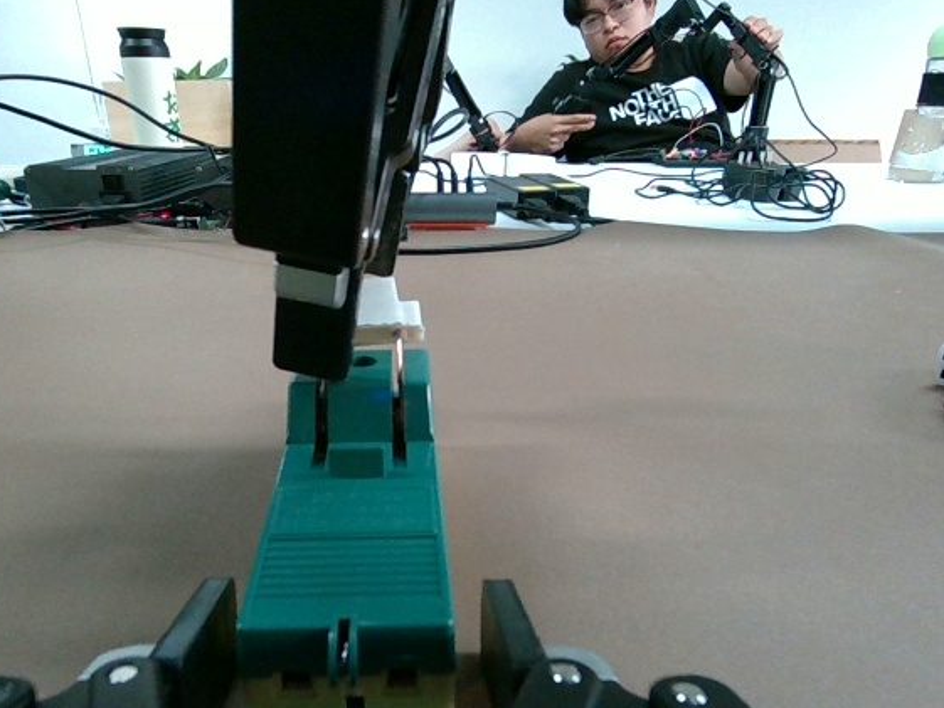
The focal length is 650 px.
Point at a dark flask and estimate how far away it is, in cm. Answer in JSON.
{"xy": [143, 79], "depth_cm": 94.2}
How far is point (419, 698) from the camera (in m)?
0.134
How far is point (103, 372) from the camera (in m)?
0.314
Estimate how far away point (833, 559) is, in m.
0.187
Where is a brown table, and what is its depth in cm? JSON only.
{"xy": [744, 453], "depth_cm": 24.2}
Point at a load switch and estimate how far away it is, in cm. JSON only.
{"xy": [350, 562], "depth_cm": 14.2}
